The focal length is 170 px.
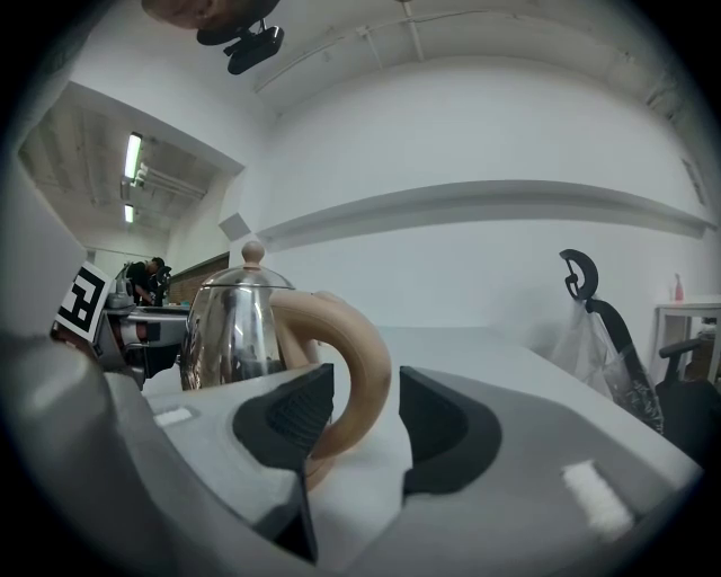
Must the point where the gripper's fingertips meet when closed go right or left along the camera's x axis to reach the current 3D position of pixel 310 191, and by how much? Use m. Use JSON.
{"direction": "left", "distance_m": 0.317}

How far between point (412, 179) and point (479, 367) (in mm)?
766

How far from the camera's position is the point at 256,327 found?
0.101 m

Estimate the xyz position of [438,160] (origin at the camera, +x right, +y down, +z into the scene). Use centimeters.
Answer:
(34.6, -57.1, 65.0)

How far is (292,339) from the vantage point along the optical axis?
0.102 meters

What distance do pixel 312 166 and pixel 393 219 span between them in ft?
2.127

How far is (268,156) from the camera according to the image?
3.893 ft

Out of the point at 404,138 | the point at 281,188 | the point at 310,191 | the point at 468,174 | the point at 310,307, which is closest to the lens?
the point at 310,307

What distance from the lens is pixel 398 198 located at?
2.549 feet

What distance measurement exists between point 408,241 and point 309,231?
65.9cm

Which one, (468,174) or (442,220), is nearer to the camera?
(468,174)

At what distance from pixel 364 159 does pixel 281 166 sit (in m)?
0.741

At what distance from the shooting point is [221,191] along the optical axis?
1.642 meters

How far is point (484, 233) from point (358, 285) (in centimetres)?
68.5

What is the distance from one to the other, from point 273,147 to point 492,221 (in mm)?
1785

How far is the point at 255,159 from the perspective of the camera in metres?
1.103

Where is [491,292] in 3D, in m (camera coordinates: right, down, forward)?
(0.576, 0.039, 0.663)

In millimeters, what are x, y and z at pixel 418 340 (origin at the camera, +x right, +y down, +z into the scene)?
(184, 193, 545)

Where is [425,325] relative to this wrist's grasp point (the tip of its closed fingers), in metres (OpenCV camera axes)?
(0.301, 0.145, 0.673)

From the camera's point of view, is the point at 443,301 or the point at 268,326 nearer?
the point at 268,326

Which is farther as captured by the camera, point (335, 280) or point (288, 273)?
point (288, 273)

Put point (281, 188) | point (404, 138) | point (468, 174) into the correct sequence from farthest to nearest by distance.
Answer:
point (281, 188) → point (404, 138) → point (468, 174)

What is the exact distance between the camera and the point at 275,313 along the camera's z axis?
101mm

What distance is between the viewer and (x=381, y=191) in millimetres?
751

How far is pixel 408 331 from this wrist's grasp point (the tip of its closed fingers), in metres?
0.651

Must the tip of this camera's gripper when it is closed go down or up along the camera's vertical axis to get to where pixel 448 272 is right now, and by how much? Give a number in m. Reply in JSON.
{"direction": "up", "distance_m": 0.108}

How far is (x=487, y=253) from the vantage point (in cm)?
67.6
